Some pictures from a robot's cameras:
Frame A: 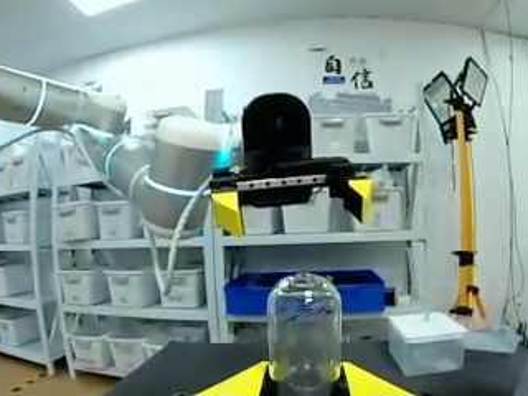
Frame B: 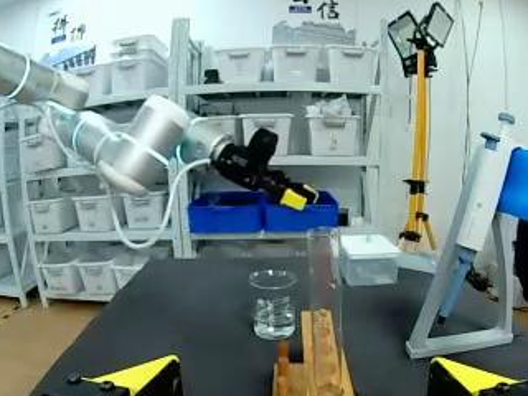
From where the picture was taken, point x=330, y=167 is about 2.45 m away.
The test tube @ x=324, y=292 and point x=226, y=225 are 1.78 m apart.
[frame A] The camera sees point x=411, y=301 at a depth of 1.82 m.
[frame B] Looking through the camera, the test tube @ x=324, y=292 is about 0.21 m away.
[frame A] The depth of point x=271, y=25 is 2.53 m.
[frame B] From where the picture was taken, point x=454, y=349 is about 0.37 m away.
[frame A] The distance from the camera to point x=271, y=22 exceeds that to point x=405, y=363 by 2.09 m.
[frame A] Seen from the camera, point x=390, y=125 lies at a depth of 1.81 m.
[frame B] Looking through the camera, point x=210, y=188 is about 2.51 m away.
